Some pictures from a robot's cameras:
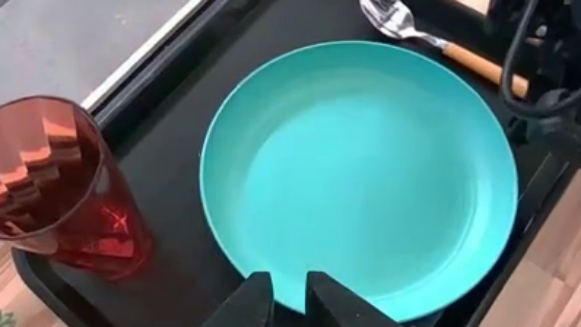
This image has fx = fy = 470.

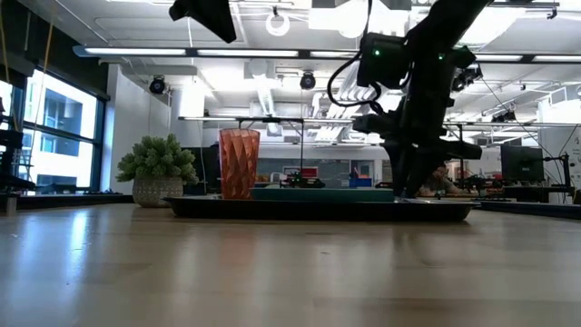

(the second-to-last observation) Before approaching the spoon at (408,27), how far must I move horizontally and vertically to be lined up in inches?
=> Right 5.7 inches; up 2.8 inches
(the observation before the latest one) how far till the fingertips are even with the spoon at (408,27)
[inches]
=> About 15.9 inches
